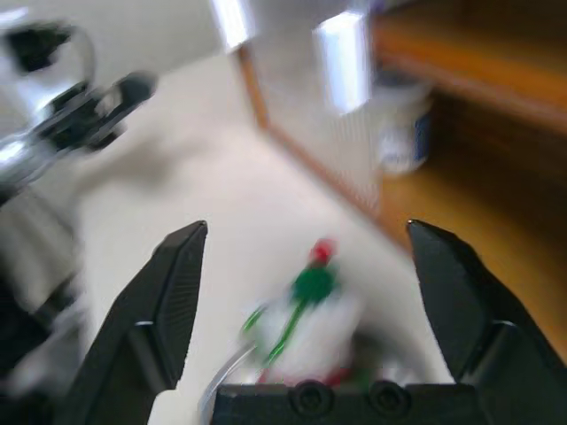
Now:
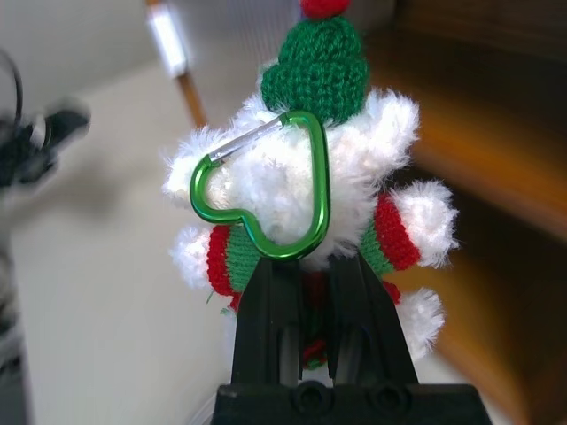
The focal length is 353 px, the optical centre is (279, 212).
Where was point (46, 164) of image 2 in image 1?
[110, 131]
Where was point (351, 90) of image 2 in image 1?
moved
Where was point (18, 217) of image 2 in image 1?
[84, 186]
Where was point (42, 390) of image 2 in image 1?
hidden
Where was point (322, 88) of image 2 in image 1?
moved
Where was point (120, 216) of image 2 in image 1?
[175, 187]
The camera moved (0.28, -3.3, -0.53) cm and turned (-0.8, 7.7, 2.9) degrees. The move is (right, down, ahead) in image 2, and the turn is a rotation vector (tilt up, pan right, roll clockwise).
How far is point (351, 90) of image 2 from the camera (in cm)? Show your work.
In image 1: it moved, so can't triangulate
Depth ~ 9.4 cm
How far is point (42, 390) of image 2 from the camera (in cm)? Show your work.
In image 1: hidden, so can't triangulate
Depth ~ 29.3 cm
